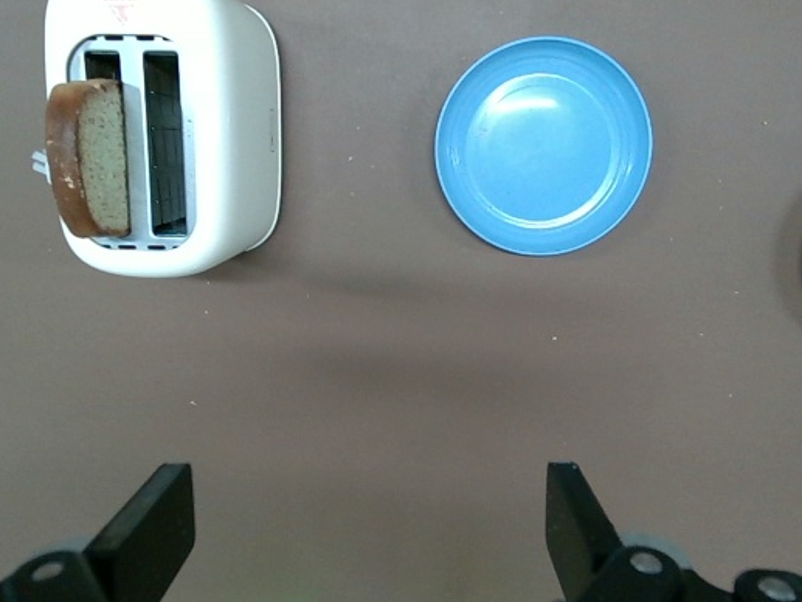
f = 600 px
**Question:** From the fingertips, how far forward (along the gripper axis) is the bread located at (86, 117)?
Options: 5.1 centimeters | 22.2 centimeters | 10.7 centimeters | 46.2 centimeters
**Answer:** 22.2 centimeters

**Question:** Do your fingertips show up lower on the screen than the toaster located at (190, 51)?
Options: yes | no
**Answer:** yes

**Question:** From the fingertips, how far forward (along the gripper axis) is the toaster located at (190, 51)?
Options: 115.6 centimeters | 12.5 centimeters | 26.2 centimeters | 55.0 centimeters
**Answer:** 26.2 centimeters

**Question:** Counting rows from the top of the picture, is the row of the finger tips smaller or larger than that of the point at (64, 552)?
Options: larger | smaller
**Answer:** smaller

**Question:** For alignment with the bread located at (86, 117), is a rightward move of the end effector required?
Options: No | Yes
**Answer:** No

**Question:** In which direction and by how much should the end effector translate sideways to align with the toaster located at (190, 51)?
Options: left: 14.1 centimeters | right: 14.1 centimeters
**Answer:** left: 14.1 centimeters

